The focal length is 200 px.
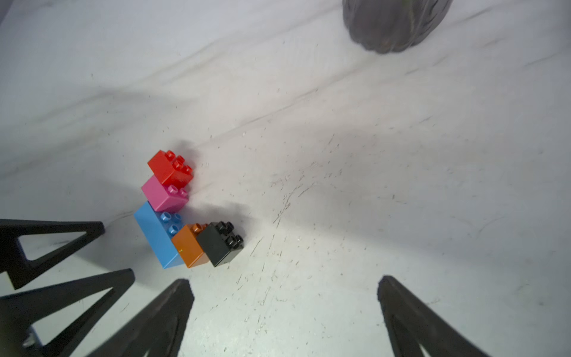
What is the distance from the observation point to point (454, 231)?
173mm

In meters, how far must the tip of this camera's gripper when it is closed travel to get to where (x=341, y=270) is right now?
0.11

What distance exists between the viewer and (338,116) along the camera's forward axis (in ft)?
0.71

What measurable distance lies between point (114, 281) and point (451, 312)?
0.908 feet

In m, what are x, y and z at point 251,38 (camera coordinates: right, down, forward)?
(-0.040, -0.166, 0.263)

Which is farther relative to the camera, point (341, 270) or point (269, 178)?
point (269, 178)

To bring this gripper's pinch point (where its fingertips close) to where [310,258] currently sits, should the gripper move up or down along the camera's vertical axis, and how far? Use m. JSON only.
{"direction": "down", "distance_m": 0.024}

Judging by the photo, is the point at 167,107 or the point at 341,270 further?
the point at 167,107

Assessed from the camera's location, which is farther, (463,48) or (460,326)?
(463,48)

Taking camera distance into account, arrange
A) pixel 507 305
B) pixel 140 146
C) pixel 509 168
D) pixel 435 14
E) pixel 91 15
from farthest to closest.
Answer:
1. pixel 91 15
2. pixel 140 146
3. pixel 435 14
4. pixel 509 168
5. pixel 507 305

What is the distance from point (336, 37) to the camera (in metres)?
0.24

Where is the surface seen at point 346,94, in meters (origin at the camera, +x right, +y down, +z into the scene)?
(0.071, -0.082, 0.221)

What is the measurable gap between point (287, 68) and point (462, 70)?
0.18 metres

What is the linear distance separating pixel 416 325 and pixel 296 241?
0.13 meters

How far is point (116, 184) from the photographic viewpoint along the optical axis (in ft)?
0.82

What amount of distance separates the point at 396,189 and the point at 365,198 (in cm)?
2.9

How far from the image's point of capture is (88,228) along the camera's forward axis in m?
0.22

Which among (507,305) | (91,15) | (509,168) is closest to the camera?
(507,305)

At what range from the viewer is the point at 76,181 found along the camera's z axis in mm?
265

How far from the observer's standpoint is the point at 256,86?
9.64 inches

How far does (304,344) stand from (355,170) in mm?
154

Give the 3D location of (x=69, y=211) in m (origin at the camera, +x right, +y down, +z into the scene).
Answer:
(-0.272, 0.045, 0.256)

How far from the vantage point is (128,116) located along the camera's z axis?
0.898ft

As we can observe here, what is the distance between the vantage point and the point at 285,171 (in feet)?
0.70

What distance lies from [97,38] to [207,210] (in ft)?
1.12

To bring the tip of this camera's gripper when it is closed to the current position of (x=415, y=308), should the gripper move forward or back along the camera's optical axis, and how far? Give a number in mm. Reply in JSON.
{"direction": "back", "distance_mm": 24}

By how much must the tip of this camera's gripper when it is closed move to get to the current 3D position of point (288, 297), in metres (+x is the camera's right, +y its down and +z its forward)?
(0.005, 0.056, 0.091)
